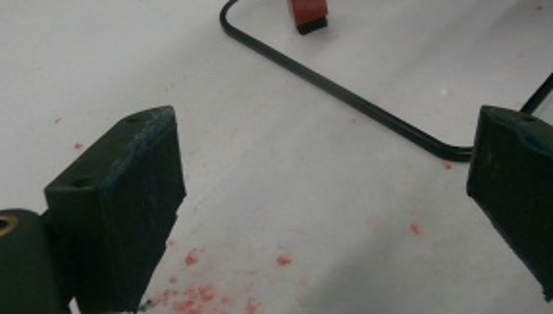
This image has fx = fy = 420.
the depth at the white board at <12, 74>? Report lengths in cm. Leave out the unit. 23.3
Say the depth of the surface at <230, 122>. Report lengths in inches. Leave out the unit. 7.2
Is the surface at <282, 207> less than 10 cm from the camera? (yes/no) No
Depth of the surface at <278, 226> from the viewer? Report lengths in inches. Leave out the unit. 5.8
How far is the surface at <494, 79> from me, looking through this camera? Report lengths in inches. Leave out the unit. 6.5
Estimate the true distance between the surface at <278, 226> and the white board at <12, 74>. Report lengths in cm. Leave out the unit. 17.9
